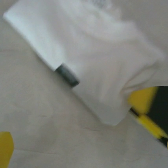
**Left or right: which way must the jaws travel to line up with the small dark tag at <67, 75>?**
Hmm, left.

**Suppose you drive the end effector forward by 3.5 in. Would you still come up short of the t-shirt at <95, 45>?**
Yes.

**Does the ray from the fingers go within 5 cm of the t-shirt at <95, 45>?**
Yes.

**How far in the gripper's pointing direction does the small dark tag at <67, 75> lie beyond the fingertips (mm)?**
Something like 146 mm.

